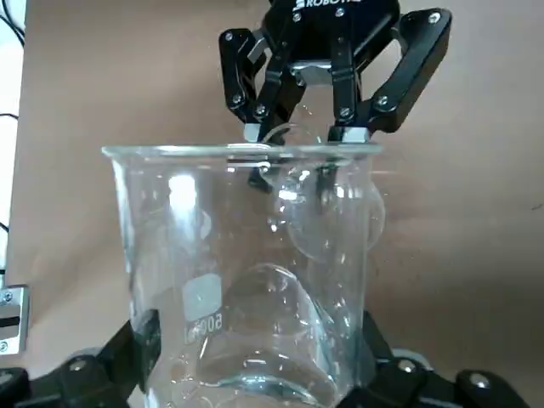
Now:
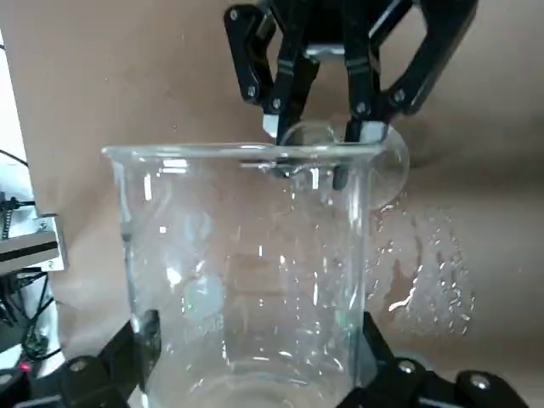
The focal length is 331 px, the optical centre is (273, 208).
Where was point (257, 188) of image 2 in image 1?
[276, 245]
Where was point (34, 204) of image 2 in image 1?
[4, 273]
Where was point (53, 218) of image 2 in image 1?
[21, 290]
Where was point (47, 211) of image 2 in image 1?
[16, 281]
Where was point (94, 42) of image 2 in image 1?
[108, 118]
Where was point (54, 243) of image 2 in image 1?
[15, 319]
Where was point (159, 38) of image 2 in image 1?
[172, 118]
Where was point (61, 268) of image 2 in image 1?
[15, 351]
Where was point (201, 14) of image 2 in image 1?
[214, 100]
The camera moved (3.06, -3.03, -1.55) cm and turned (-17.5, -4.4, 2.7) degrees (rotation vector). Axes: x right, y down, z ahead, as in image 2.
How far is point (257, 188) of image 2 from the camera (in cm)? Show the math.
Match in image 1: (276, 245)
Lens distortion: small
Corrected for the turn = (276, 245) rotated by (17.5, 4.4, -2.7) degrees = (301, 142)
Disparity in y = 142 - 188 = -46 px
Pixels from centre = 142 - 208 = -66 px
Depth = (focal length · move down - pixels from centre · move ahead) / disparity = (331 · (-3.03) - (-66) · (-1.55)) / (-46) = (-1002.93 - 102.3) / (-46) = -1105.23 / (-46) = 24.0 cm
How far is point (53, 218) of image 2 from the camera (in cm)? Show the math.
Match in image 1: (21, 290)
Lens distortion: small
Corrected for the turn = (21, 290) rotated by (17.5, 4.4, -2.7) degrees = (67, 196)
Disparity in y = 196 - 218 = -22 px
Pixels from centre = 196 - 208 = -12 px
Depth = (focal length · move down - pixels from centre · move ahead) / disparity = (331 · (-3.03) - (-12) · (-1.55)) / (-22) = (-1002.93 - 18.6) / (-22) = -1021.53 / (-22) = 46.4 cm
